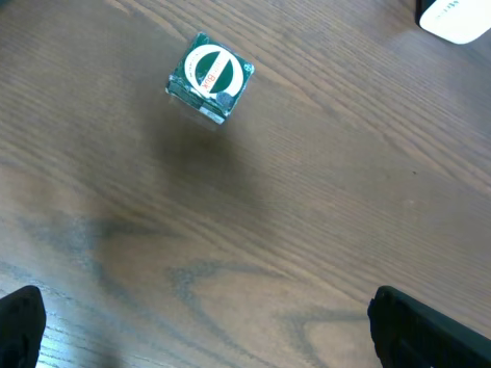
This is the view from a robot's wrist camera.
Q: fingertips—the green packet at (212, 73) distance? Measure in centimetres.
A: 25.3cm
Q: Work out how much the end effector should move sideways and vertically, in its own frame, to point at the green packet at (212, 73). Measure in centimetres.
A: right: 0.8cm, up: 3.1cm
